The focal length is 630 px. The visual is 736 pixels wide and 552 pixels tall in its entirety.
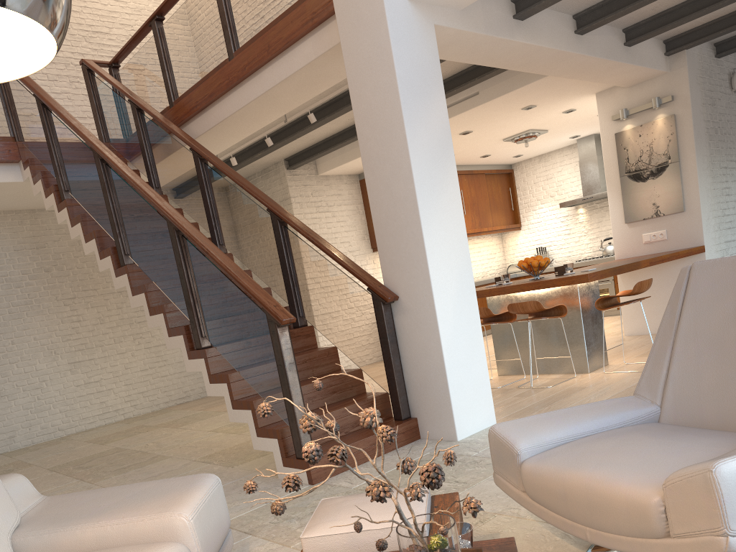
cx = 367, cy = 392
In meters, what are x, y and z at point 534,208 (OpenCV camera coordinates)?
(2.94, -3.26, 11.07)

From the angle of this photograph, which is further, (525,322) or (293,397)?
(525,322)

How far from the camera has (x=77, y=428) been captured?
819cm

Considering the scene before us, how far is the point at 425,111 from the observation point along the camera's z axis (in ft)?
13.4

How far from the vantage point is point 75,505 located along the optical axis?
8.11 ft

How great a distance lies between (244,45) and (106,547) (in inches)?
179

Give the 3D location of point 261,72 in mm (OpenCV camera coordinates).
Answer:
(-881, -2646, 5171)

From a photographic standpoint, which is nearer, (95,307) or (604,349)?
(604,349)

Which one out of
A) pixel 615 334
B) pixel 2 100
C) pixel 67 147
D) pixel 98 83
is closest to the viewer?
pixel 67 147

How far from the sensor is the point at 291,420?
392 centimetres

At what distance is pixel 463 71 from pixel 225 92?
7.67 feet

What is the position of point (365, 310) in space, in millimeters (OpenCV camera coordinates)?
(-18, -597, 4563)

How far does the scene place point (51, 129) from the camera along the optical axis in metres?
5.72

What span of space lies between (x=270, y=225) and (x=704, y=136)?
4.85 meters

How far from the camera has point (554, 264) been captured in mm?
11050

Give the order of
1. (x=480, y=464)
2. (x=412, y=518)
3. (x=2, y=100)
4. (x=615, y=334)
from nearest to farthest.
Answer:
(x=412, y=518) → (x=480, y=464) → (x=2, y=100) → (x=615, y=334)

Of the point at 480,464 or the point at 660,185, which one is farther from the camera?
the point at 660,185

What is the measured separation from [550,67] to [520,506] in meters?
4.44

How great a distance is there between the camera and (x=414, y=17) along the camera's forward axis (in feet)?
13.2

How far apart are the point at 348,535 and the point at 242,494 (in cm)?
219

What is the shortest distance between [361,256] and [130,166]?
346cm

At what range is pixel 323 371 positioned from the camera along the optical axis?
4.90 m

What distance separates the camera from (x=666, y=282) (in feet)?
23.2
